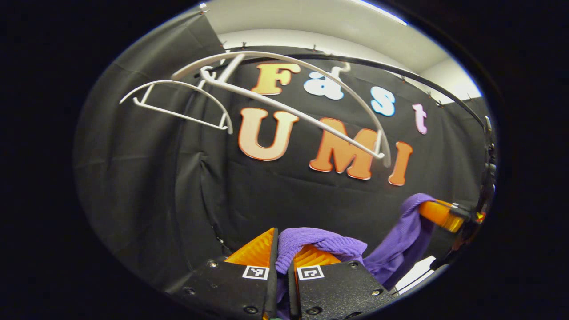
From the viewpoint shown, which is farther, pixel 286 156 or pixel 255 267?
pixel 286 156

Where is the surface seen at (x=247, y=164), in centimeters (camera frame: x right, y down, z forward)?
(-21.1, 1.5, 80.6)

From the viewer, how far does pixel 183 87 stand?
1.732 feet

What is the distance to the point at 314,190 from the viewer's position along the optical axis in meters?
0.73

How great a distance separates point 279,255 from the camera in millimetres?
85

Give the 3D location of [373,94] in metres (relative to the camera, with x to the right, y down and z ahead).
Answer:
(0.540, -0.462, 0.640)

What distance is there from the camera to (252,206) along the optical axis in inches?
31.76

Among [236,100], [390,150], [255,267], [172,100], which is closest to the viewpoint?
[255,267]

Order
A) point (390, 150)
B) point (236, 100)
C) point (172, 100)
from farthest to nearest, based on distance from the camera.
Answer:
point (236, 100) → point (390, 150) → point (172, 100)

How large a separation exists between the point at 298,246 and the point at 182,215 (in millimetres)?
874

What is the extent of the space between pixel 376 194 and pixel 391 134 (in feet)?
1.32

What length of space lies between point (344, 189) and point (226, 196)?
2.360ft

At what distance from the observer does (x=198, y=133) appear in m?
0.80

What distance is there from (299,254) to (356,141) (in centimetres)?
69.8

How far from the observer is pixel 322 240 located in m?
0.10

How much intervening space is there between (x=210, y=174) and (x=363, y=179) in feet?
3.07

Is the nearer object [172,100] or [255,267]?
[255,267]

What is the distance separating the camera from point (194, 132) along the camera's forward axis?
75.5 centimetres

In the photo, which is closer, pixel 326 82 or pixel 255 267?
pixel 255 267

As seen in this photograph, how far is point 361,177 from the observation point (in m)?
0.67

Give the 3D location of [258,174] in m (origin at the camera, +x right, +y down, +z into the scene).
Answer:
(-0.143, 0.084, 0.792)

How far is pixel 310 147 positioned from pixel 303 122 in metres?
0.16

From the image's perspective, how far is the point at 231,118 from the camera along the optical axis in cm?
81.7
